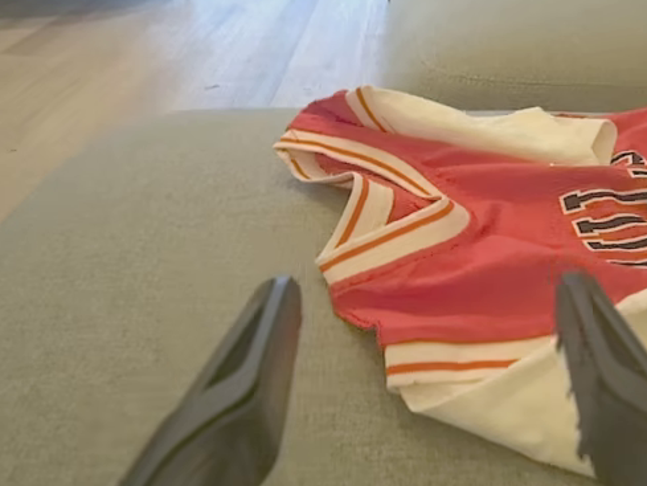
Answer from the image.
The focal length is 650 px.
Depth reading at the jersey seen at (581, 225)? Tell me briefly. Seen from the camera, the jersey seen at (581, 225) lies at a depth of 0.317 metres.
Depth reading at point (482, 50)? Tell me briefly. Seen from the camera, point (482, 50) lies at a depth of 0.691 metres.
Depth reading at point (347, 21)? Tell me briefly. Seen from the camera, point (347, 21) lies at a depth of 1.862 metres.
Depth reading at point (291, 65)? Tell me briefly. Seen from the camera, point (291, 65) lies at a depth of 1.588 metres.
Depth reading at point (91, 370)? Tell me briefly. Seen from the camera, point (91, 370) lies at a depth of 0.277 metres.
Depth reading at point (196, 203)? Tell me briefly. Seen from the camera, point (196, 203) lies at a depth of 0.377 metres.
